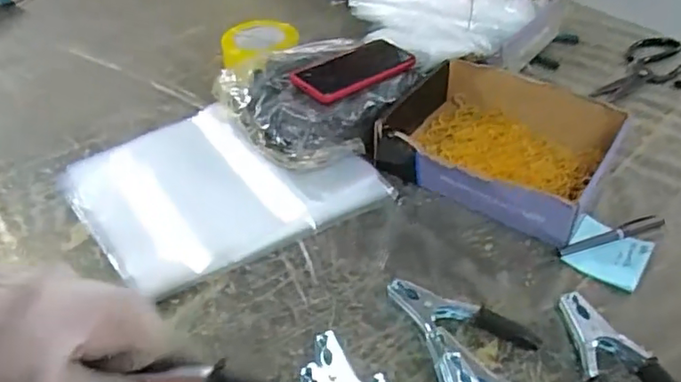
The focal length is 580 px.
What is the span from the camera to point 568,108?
0.725 meters

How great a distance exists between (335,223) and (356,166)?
0.281 ft

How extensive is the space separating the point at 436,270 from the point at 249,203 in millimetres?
239

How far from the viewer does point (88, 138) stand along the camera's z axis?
2.637ft

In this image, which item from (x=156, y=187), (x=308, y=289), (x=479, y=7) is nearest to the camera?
(x=308, y=289)

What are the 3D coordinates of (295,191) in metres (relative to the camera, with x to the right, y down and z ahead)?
(-0.053, 0.001, 0.684)

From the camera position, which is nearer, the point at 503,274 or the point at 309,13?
the point at 503,274

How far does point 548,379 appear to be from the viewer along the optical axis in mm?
517

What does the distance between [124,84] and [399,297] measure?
0.590 m

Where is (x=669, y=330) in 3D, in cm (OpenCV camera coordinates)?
(31.3, 13.3, 54.8)

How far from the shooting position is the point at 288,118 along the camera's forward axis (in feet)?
2.334

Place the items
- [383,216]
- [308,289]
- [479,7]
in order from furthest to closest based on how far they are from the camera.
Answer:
[479,7]
[383,216]
[308,289]

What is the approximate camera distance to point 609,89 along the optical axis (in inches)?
31.83

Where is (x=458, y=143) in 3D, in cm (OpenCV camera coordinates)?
(14.8, -6.0, 72.8)

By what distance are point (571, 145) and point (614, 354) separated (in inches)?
11.03

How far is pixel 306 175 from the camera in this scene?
70.1 centimetres

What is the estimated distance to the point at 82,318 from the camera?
0.228 metres

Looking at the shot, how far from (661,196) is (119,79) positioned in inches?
30.83

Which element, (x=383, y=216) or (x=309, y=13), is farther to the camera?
(x=309, y=13)

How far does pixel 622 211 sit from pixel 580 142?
10.5 cm

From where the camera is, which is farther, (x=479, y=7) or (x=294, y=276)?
(x=479, y=7)

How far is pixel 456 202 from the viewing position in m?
0.674

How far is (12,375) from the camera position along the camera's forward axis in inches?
8.21
